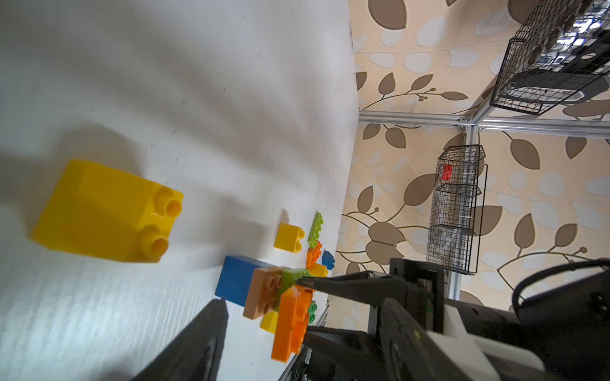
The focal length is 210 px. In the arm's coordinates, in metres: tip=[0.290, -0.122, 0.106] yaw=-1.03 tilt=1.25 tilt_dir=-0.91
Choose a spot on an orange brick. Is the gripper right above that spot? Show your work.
Orange brick: at (293, 319)
Going straight down, the gripper lands at: (152, 264)
Gap right in the picture ≈ 0.022 m
Gap up in the picture ≈ -0.037 m
Picture right, in the arm's axes = (cos(yaw), sin(yaw)) = (cos(-1.03), sin(-1.03)) = (0.515, -0.857)
Picture up, in the arm's axes = (-sin(yaw), cos(yaw)) = (0.857, 0.515)
Move = gap right × picture right + gap up × picture up = 0.022 × (0.515, -0.857) + (-0.037) × (0.857, 0.515) = (-0.020, -0.038) m
Target = tip + move = (0.290, -0.122) + (-0.020, -0.038) = (0.270, -0.160) m
Length of the move = √((-0.020)² + (-0.038)²) = 0.043 m
Lined up (within 0.02 m)? 0.043 ≥ 0.02, so no
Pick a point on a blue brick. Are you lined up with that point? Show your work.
Blue brick: at (232, 289)
Going straight down, the gripper lands at: (152, 264)
Gap right in the picture ≈ 0.046 m
Gap up in the picture ≈ -0.054 m
Picture right, in the arm's axes = (cos(yaw), sin(yaw)) = (cos(-1.03), sin(-1.03)) = (0.515, -0.857)
Picture up, in the arm's axes = (-sin(yaw), cos(yaw)) = (0.857, 0.515)
Move = gap right × picture right + gap up × picture up = 0.046 × (0.515, -0.857) + (-0.054) × (0.857, 0.515) = (-0.023, -0.067) m
Target = tip + move = (0.290, -0.122) + (-0.023, -0.067) = (0.267, -0.189) m
Length of the move = √((-0.023)² + (-0.067)²) = 0.071 m
Lined up (within 0.02 m)? 0.071 ≥ 0.02, so no
